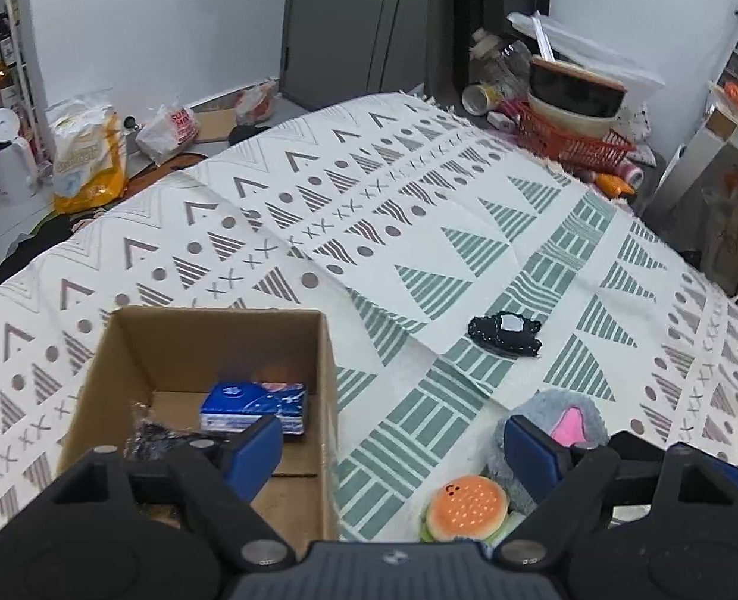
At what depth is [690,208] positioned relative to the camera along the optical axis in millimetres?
813

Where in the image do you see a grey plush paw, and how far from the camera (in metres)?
(563,416), 0.265 metres

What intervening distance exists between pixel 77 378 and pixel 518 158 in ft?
2.065

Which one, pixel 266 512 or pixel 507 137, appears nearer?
pixel 266 512

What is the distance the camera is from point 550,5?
83.4 centimetres

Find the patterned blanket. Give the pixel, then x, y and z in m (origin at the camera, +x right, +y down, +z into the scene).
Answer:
(374, 205), at (0.006, -0.111, 0.513)

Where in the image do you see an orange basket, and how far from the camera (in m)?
(571, 139), 0.599 m

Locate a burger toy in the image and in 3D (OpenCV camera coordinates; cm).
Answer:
(464,508), at (6.2, 13.7, 26.4)

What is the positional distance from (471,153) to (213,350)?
0.468 m

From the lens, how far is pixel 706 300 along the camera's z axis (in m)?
0.472

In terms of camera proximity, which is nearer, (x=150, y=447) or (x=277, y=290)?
(x=150, y=447)

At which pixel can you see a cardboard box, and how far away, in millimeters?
(100, 378), 251 millimeters

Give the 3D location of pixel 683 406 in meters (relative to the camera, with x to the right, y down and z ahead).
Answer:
(0.330, 0.110, 0.370)

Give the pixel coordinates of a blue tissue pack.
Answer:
(253, 405)

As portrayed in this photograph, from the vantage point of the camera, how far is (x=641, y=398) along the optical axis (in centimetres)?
36.8

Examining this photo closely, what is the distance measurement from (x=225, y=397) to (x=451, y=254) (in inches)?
11.16

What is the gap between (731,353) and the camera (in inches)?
16.67

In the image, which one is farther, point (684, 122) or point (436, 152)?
point (684, 122)

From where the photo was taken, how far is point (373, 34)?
1.250m

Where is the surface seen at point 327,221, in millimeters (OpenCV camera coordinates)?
(-47, -88, 495)

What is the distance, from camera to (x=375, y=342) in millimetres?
382

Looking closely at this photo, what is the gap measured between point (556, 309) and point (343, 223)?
0.250 m

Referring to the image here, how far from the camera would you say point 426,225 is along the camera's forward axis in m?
0.498
